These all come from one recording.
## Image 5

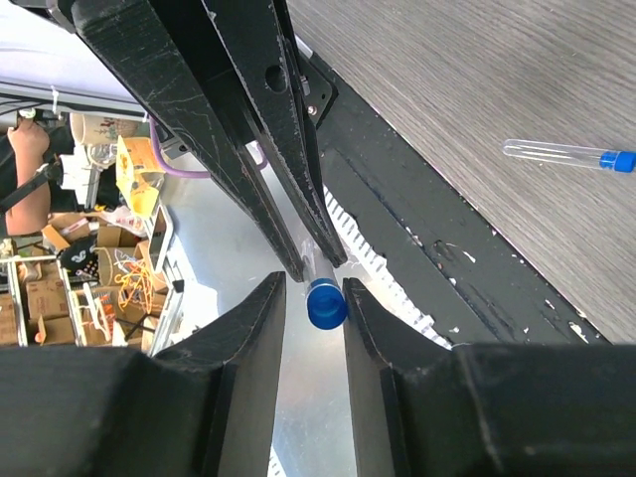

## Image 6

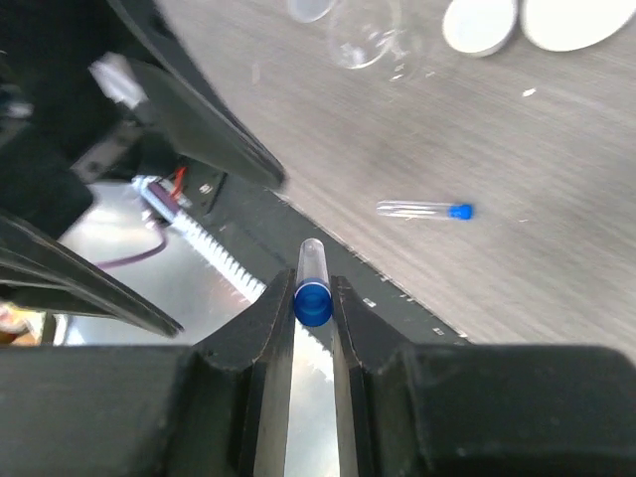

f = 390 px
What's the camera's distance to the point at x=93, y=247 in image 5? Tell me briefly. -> Looks like 388.3 cm.
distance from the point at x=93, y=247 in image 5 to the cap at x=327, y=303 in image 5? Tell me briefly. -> Straight line: 439.0 cm.
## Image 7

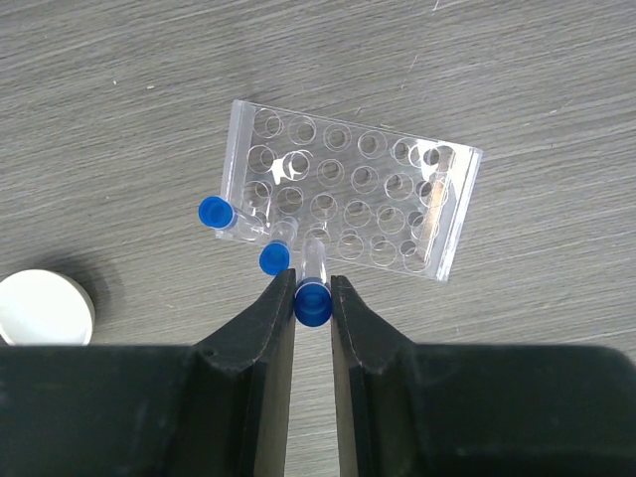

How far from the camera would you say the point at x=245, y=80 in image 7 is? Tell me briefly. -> 22.9 cm.
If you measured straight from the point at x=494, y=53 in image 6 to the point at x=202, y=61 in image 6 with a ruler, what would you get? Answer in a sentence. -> They're about 34.2 cm apart.
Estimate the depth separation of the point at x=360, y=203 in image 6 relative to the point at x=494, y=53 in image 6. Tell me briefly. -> 7.5 cm behind.
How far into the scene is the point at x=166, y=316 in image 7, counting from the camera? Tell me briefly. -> About 26.5 cm from the camera.
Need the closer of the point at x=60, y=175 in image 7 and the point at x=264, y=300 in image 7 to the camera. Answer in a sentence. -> Pretty sure it's the point at x=264, y=300 in image 7.
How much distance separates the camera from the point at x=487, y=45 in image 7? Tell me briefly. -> Maybe 22.0 cm.
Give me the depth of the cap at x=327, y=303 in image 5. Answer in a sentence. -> The camera is 12.6 cm from the cap at x=327, y=303 in image 5.
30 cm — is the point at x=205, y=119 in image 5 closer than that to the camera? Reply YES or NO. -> YES.
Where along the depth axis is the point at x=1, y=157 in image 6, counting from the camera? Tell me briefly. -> Close to 14.5 cm.
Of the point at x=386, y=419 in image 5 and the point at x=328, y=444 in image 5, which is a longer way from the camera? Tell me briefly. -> The point at x=328, y=444 in image 5, by depth.
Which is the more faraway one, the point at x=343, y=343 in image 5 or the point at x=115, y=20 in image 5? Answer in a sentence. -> The point at x=343, y=343 in image 5 lies farther out.
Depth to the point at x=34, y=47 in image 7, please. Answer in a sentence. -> The camera is 22.8 cm from the point at x=34, y=47 in image 7.
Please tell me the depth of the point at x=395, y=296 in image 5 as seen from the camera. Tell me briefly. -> Depth: 39.0 cm.
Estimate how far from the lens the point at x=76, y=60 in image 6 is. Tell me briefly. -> Roughly 15.9 cm.
